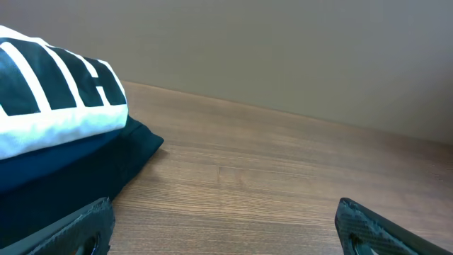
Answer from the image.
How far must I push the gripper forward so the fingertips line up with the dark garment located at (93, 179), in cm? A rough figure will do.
13 centimetres.
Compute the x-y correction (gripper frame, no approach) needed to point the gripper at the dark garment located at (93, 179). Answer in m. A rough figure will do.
0.15 metres left / 0.09 metres down.
